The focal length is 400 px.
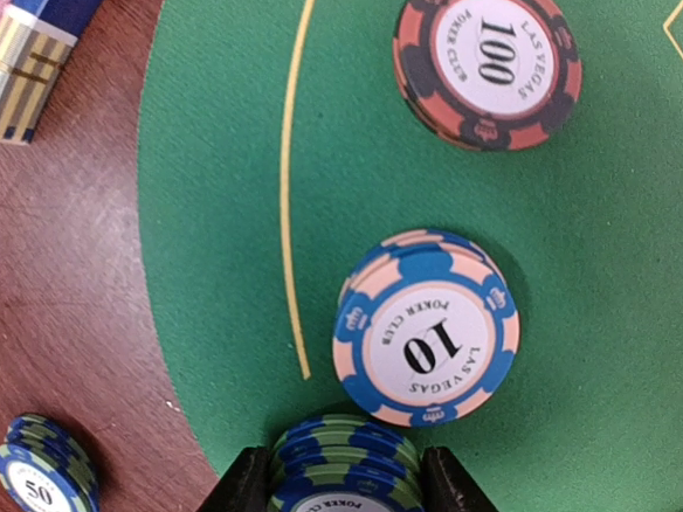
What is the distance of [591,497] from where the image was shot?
0.351ft

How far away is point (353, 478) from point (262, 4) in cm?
10.8

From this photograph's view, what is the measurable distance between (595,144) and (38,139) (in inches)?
5.79

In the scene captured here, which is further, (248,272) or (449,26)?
(248,272)

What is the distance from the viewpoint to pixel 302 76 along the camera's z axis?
3.16 inches

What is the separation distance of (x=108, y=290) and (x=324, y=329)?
0.058 m

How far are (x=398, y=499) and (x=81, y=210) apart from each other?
0.101 metres

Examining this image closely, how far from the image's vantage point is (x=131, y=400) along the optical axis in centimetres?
9.7

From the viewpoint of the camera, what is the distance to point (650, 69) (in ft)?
0.259

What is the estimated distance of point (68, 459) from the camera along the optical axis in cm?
9.2

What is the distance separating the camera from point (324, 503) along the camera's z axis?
0.255 feet

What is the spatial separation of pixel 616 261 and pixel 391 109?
7.2cm

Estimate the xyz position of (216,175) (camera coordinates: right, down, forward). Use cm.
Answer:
(-2.8, -1.8, 8.4)

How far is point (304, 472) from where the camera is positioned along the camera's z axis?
0.258 ft

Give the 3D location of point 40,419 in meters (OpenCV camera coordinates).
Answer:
(-0.100, 0.054, 0.098)

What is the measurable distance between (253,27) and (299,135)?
1.11 inches

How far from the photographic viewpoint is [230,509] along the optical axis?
0.063m

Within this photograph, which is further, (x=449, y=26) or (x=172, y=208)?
(x=172, y=208)

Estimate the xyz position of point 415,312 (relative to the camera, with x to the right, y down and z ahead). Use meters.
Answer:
(0.014, 0.011, 0.076)

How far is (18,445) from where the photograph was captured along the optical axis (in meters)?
0.084
